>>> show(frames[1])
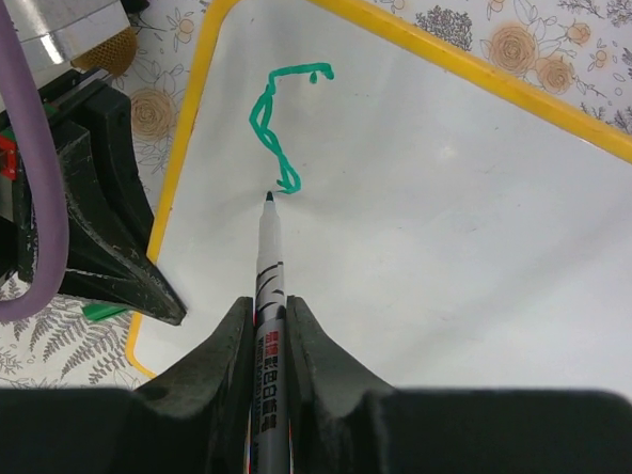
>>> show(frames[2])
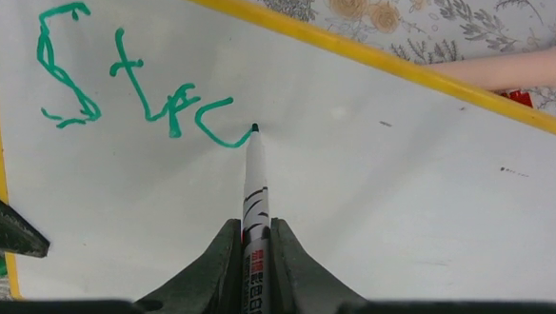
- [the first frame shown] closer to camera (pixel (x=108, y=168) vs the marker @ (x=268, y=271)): marker @ (x=268, y=271)
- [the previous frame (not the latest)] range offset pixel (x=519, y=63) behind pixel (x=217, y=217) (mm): 175
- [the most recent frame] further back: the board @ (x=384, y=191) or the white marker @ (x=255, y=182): board
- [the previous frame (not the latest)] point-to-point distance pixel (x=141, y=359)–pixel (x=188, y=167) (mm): 175
